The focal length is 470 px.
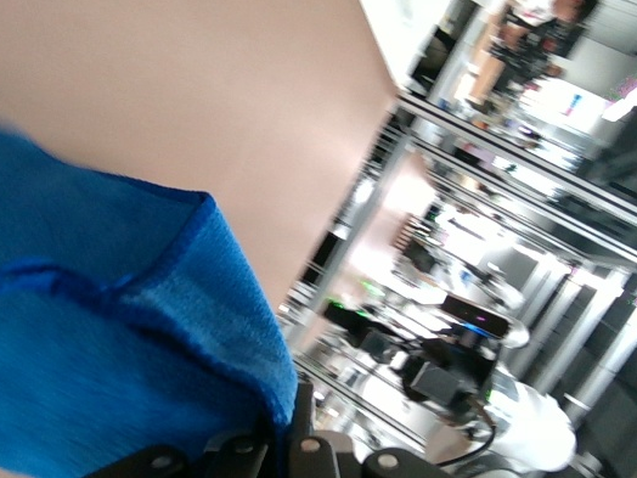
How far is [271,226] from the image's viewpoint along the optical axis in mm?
1093

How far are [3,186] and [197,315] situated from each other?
230 mm

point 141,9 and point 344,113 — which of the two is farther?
point 344,113

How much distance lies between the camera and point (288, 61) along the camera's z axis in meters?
0.774

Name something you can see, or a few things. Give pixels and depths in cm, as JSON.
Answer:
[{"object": "cloth", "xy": [83, 355], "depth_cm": 21.9}]

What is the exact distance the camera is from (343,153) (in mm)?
1313

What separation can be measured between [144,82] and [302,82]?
39.7 cm

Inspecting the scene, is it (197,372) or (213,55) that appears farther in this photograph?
(213,55)

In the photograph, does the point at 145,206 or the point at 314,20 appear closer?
the point at 145,206

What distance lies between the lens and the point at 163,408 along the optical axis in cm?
19.9

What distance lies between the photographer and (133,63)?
0.487 m

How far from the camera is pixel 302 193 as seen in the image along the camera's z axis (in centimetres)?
117.3

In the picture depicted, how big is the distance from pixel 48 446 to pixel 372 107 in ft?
4.114

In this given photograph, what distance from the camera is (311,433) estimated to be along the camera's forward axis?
12.9cm

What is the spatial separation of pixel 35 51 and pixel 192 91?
22.3 cm

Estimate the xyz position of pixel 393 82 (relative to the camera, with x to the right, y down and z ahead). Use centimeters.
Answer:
(21.8, -45.8, 138.6)

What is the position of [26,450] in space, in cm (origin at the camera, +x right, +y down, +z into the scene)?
(-13.1, 9.5, 20.6)

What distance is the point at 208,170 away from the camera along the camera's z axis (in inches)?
28.50
